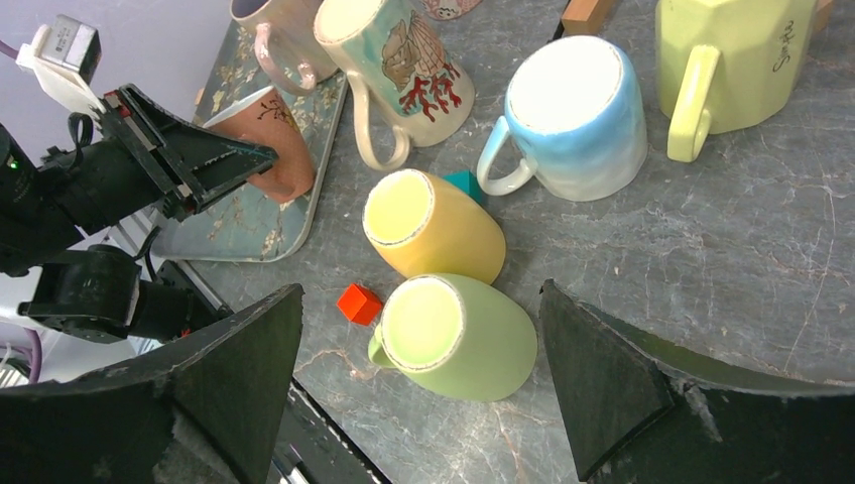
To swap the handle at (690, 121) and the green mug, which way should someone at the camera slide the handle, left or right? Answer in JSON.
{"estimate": "left"}
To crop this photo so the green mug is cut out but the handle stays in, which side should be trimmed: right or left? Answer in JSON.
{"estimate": "left"}
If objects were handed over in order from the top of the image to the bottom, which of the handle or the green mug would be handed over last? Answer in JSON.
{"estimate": "the green mug"}
